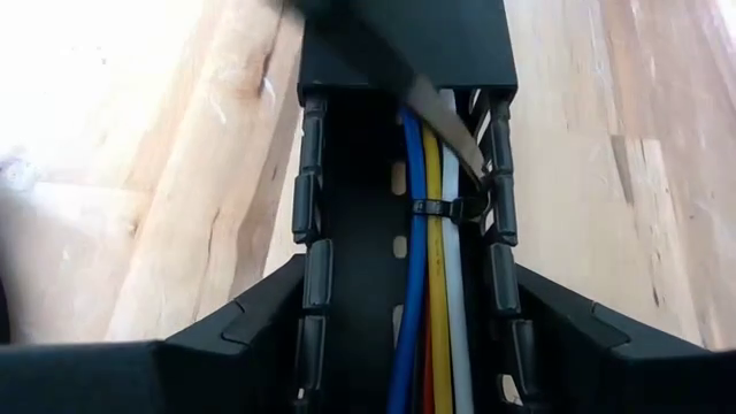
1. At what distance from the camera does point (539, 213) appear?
Somewhere near 12.5 cm.
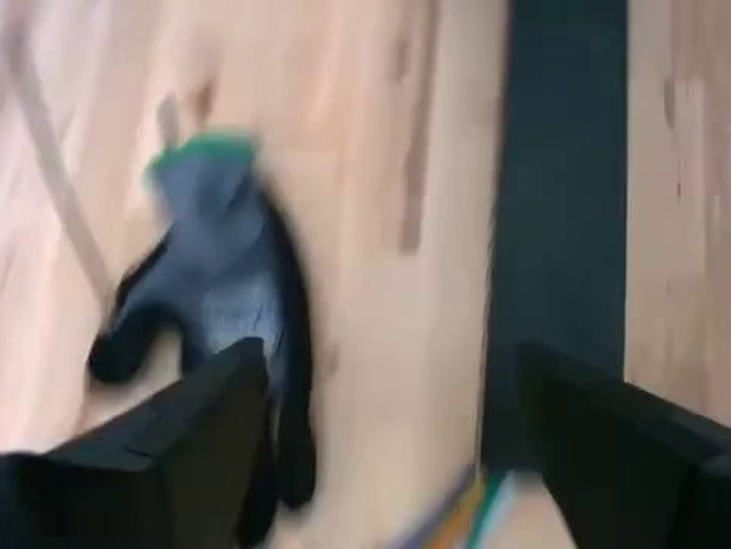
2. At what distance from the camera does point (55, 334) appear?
Somewhere near 28.3 cm.
